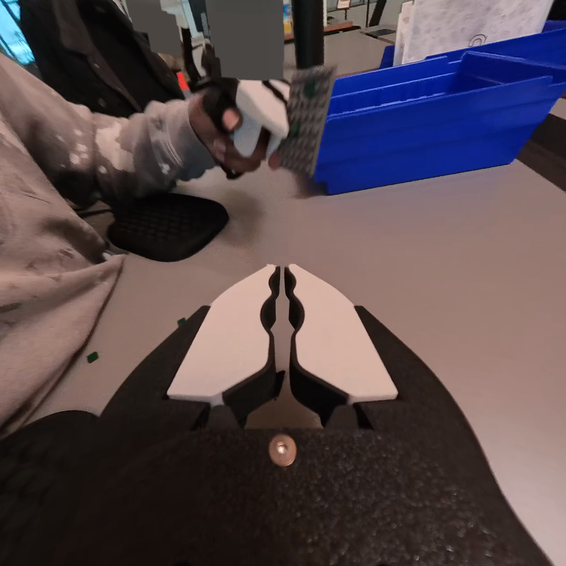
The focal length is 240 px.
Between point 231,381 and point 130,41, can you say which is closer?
point 231,381

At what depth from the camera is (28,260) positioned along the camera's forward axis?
0.21 metres

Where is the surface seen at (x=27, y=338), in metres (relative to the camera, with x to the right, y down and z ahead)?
(-0.208, 0.045, 0.193)

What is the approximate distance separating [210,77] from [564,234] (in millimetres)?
375

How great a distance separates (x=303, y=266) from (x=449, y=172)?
10.59 inches

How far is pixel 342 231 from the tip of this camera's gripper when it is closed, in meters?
0.18

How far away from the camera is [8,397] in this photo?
0.18 m

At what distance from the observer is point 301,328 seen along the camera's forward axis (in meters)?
0.09

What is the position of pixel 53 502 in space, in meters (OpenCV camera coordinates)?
(-0.135, 0.129, 0.140)

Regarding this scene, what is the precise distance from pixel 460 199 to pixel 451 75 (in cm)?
28.3

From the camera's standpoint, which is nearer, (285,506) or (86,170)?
(285,506)

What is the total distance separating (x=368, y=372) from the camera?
7.0 cm

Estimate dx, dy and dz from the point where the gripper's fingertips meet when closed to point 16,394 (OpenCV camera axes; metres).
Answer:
(-0.204, 0.094, 0.038)

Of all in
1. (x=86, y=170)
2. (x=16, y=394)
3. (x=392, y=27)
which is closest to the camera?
(x=16, y=394)

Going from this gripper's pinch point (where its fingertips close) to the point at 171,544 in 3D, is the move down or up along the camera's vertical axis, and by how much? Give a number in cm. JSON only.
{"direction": "down", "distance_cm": 5.1}

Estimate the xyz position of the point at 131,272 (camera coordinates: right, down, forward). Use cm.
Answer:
(-19.2, -1.3, 30.1)

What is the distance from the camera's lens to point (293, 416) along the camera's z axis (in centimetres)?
16.8

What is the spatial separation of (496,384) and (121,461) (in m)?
0.22

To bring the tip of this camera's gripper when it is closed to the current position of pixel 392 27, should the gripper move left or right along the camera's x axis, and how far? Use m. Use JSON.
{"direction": "right", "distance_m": 0.546}

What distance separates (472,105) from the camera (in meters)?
0.27

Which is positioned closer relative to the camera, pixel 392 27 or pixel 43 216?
pixel 43 216

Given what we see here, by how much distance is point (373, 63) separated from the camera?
657 mm

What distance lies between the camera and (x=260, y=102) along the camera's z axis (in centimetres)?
18.2

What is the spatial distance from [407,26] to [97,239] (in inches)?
28.92

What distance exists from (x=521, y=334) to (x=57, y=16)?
1.20 meters

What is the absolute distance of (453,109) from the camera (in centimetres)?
27.3

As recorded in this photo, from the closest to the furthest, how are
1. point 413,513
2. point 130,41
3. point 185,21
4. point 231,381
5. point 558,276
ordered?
1. point 413,513
2. point 231,381
3. point 558,276
4. point 130,41
5. point 185,21
